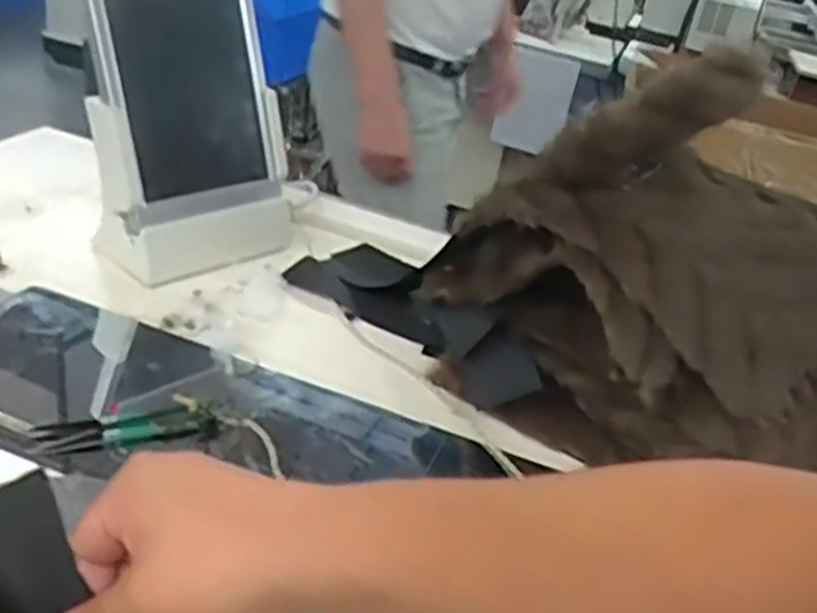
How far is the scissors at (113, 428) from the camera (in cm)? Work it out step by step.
Edges: (28, 446), (216, 418)
Real size parallel to the image plane ≈ 11.4 cm
Size in pixels = √((216 - 28)² + (446 - 418)²) = 190 px
Focal length ≈ 820 px
Depth = focal length × real size / size in pixels = 820 × 11.4 / 190 = 49.2 cm
